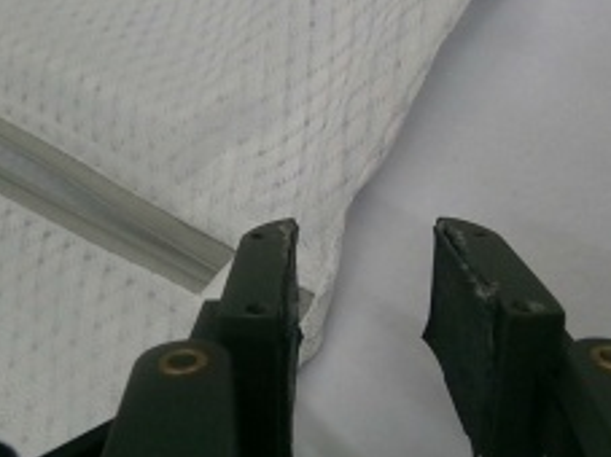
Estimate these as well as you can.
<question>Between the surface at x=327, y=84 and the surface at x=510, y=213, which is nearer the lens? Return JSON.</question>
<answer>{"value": "surface at x=510, y=213"}</answer>
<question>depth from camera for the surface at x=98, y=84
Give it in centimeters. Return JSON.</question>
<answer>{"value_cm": 20.3}</answer>
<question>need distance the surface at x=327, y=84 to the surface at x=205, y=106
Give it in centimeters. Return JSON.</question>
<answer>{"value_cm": 3.9}</answer>
